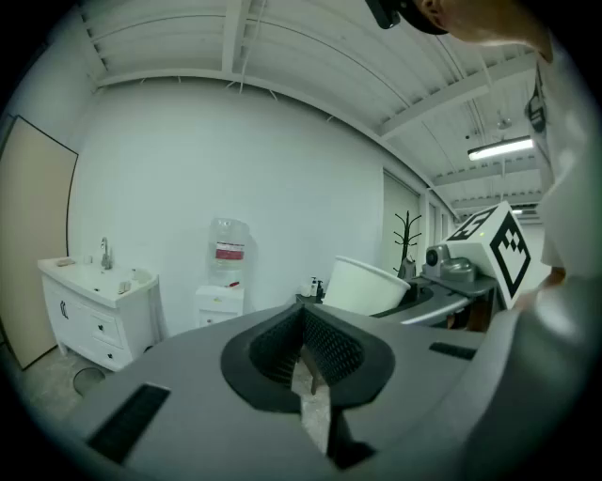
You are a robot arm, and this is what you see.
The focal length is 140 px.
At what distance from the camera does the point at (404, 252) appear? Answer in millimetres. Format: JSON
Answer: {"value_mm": 1393}
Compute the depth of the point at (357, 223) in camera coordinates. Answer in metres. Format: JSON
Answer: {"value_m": 1.491}
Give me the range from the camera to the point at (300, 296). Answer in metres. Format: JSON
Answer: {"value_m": 1.204}
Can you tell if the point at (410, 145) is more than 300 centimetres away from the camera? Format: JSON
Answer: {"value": false}
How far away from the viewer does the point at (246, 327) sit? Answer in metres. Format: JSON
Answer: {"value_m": 0.071}
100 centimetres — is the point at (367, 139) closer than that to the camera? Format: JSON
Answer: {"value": false}
